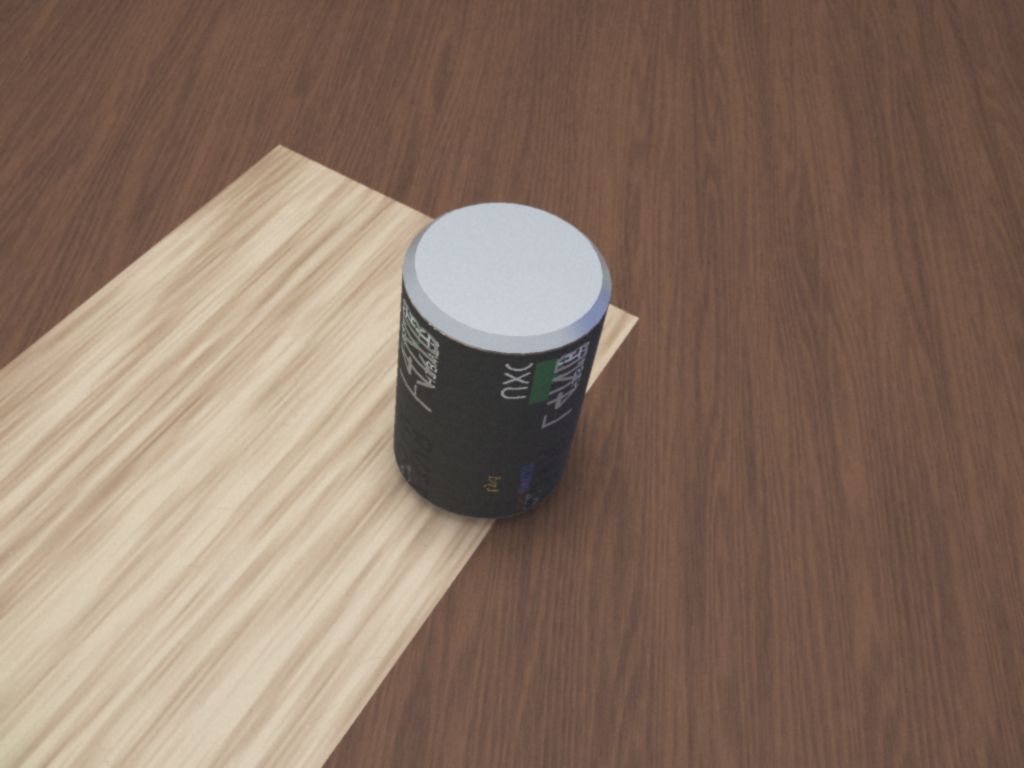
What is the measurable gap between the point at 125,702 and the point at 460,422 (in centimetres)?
15.2

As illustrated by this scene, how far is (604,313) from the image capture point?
0.377 metres

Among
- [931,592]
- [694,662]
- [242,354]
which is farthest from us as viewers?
[242,354]

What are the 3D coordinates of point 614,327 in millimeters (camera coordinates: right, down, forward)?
(49, -27, 520)

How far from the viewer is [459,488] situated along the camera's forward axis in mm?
423

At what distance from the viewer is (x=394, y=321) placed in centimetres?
50.6

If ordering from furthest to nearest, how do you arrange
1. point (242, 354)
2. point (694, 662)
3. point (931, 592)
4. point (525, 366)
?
1. point (242, 354)
2. point (931, 592)
3. point (694, 662)
4. point (525, 366)

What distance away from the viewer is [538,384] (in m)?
0.376

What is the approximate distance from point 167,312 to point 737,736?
0.304 metres

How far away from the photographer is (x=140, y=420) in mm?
454

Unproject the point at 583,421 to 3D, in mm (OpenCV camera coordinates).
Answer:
(32, 17, 481)

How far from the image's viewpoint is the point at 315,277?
1.700 feet

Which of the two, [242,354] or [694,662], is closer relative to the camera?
[694,662]

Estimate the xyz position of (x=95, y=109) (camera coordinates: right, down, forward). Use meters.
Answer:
(-0.221, -0.146, 0.578)

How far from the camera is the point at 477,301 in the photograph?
368 millimetres

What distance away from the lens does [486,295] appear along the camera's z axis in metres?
0.370

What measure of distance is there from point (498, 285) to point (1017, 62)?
512 mm

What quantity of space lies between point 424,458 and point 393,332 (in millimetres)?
99

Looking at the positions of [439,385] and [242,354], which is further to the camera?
[242,354]

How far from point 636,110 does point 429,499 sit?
30.3 centimetres

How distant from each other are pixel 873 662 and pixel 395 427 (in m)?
0.209

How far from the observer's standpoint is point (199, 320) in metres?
0.493
